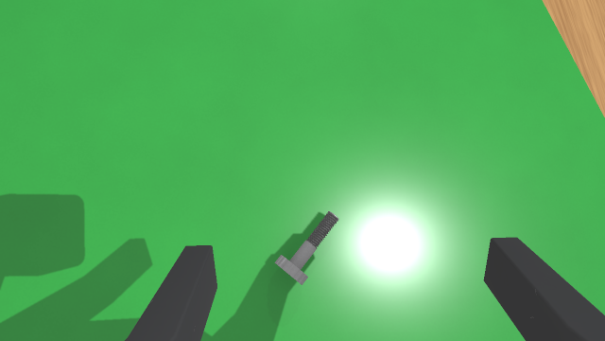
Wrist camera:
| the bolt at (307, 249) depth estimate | 160 mm |
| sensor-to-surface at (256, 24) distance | 184 mm |
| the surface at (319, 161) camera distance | 177 mm |
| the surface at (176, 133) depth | 170 mm |
